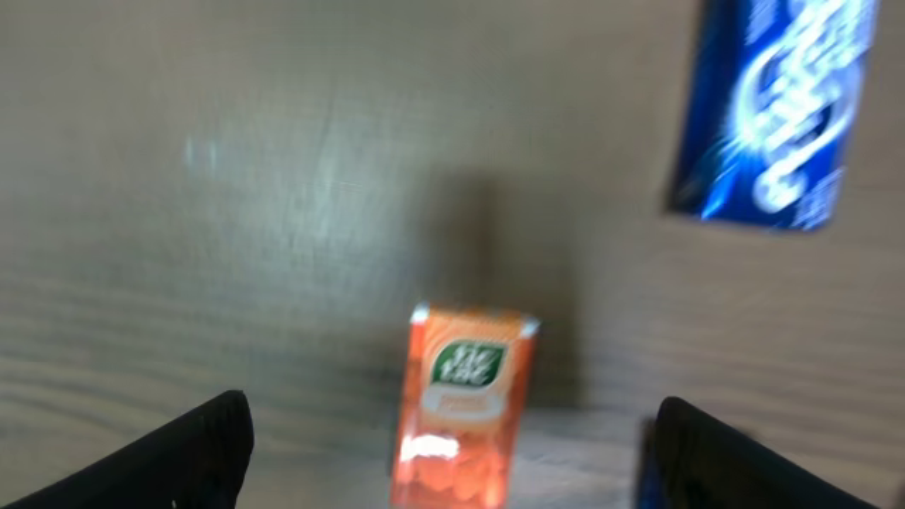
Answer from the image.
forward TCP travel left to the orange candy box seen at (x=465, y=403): 1.3 inches
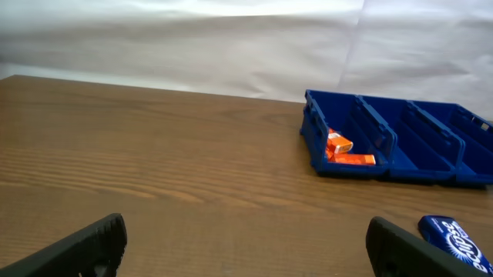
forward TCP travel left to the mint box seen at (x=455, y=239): 5.4 inches
